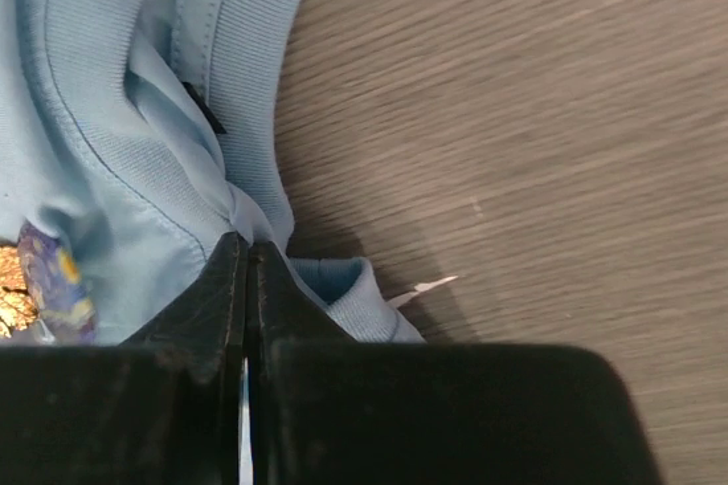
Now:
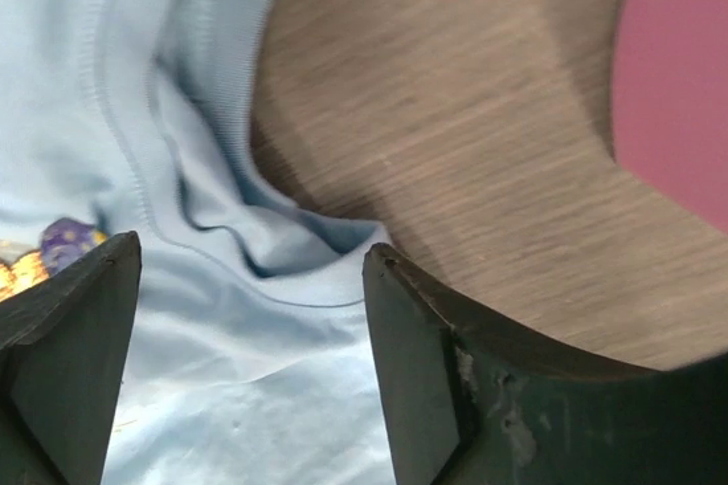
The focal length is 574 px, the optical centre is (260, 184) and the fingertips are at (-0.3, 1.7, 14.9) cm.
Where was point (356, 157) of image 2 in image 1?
[439, 198]
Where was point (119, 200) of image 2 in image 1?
[102, 218]
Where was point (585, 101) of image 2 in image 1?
out of view
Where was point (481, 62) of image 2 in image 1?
[637, 96]
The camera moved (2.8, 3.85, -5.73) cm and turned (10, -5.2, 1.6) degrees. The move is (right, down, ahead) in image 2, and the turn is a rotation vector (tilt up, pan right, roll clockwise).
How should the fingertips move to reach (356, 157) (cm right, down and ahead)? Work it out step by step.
Match in image 1: (439, 198)
Lens distortion: small
Corrected for the turn = (439, 198) rotated by (-10, 5.2, -1.6) degrees = (504, 296)
Parallax in x = 504 − 356 = 148 px
Pixels from centre = 504 − 260 = 244 px
Depth = (focal length × move right − pixels from centre × move ahead) / parallax = (574 × 2.8 − 244 × (-5.73)) / 148 = (1607.2 − (-1398.12)) / 148 = 3005.32 / 148 = 20.3 cm
Right of the camera = (x − centre x) × depth / focal length = (356 − 260) × 20.3 / 574 = 3.4 cm
Down from the camera = (y − centre y) × depth / focal length = (157 − 184) × 20.3 / 574 = -1.0 cm
Offset = (right, down, depth) − fingertips = (3.4, -1.0, 20.3) − (-0.3, 1.7, 14.9) = (3.7, -2.7, 5.4) cm
Between the fingers? no
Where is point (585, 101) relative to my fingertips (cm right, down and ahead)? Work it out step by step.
Match in image 1: out of view, so can't triangulate
Depth by eye ≈ 18.1 cm
Right of the camera ≈ 10.4 cm
Down from the camera ≈ -2.6 cm
Offset = (right, down, depth) − fingertips = (10.4, -2.6, 18.1) − (-0.3, 1.7, 14.9) = (10.7, -4.3, 3.2) cm
Between the fingers? no
